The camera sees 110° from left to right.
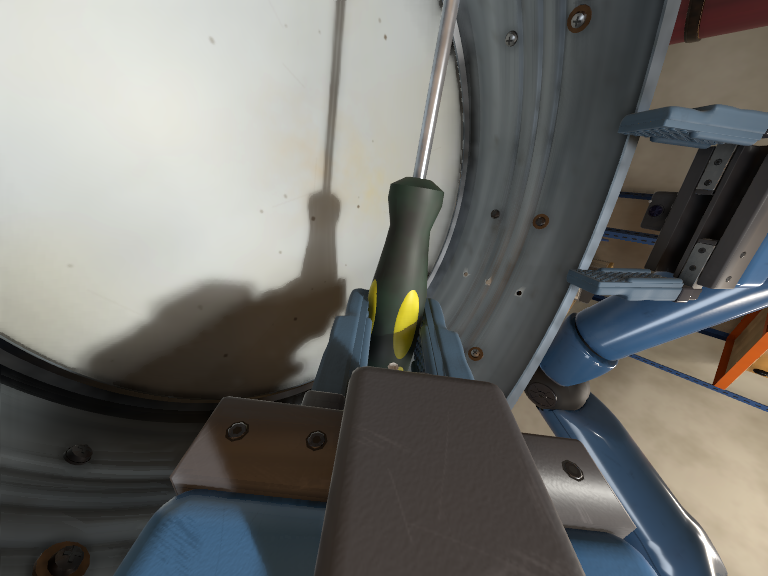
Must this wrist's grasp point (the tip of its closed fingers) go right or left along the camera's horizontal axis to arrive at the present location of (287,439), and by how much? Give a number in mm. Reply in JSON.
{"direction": "left", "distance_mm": 27}

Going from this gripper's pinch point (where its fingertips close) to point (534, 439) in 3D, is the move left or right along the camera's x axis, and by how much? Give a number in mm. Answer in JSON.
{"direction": "right", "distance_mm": 34}

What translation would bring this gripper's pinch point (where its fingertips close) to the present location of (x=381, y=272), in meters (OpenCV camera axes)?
(-0.006, -0.023, -0.027)

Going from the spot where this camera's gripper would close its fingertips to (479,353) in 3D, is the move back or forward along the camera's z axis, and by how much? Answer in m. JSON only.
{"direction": "forward", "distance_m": 0.089}

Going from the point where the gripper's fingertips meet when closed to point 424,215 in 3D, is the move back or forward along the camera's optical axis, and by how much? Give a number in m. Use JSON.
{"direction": "back", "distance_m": 0.039}

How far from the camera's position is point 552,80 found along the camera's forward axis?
203mm

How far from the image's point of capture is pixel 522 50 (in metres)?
0.204

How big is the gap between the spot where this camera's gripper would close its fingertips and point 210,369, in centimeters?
13.3

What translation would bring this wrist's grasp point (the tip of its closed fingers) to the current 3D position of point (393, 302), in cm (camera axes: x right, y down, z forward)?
(0.0, -0.8, -2.9)

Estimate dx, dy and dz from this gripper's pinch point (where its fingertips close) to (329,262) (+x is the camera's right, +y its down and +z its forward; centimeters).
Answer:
(-4.9, -3.6, 6.2)

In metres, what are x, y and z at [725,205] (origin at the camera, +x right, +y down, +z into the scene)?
(0.246, -0.059, 0.195)

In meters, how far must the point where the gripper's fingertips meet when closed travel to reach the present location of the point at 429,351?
0.049

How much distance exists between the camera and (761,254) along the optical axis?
0.615 ft

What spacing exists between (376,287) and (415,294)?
0.063ft

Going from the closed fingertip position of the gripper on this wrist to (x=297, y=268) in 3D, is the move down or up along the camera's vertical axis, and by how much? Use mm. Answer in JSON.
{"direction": "up", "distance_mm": 30}

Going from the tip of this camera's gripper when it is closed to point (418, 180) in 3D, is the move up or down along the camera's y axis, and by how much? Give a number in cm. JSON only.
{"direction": "up", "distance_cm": 6.1}

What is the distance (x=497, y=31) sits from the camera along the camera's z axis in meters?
0.205

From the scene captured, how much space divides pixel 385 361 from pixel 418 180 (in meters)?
0.088

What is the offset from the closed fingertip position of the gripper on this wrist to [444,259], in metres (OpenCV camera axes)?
(0.065, -0.048, 0.157)
